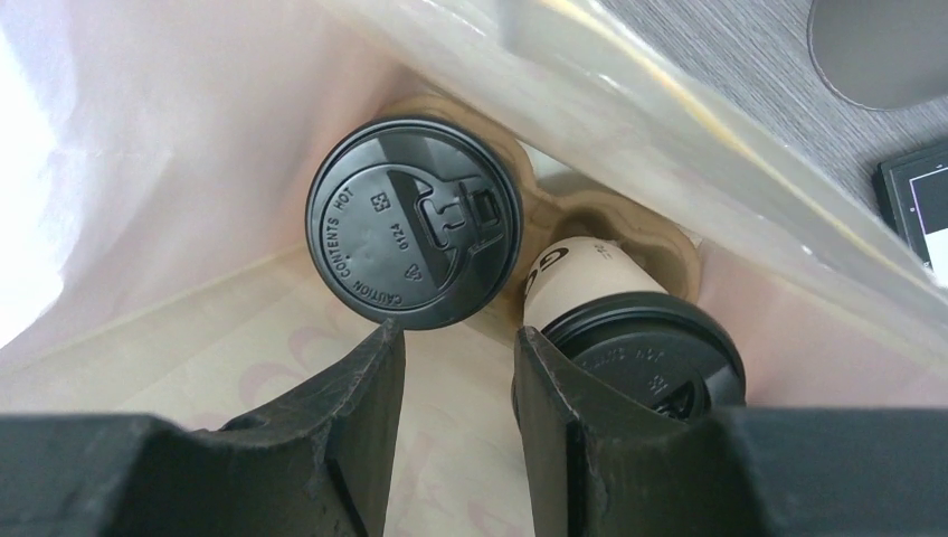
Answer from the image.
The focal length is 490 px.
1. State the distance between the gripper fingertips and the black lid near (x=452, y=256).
48 mm
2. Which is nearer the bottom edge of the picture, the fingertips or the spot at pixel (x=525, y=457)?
the spot at pixel (x=525, y=457)
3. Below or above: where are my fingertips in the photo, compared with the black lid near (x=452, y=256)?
below
